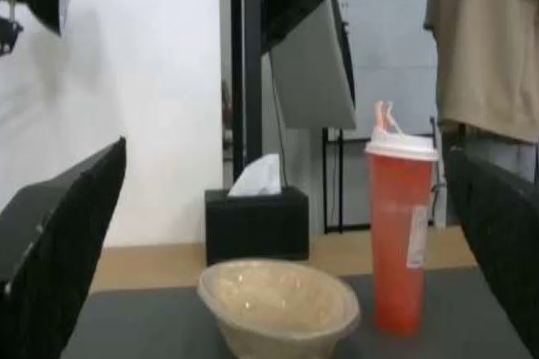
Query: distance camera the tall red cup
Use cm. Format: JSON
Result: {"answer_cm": 50.2}
